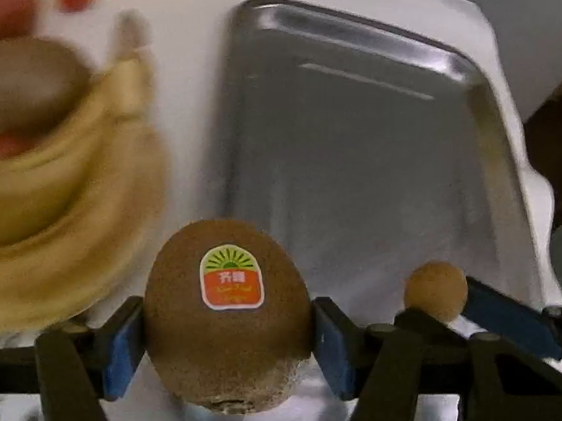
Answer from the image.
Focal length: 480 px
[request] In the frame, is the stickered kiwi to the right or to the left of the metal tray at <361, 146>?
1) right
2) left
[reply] 2) left
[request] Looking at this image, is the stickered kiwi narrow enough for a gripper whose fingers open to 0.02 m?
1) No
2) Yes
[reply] 1) No
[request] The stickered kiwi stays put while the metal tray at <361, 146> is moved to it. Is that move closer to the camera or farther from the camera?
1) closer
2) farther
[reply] 1) closer
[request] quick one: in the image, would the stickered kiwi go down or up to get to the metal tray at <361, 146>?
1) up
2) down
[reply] 1) up
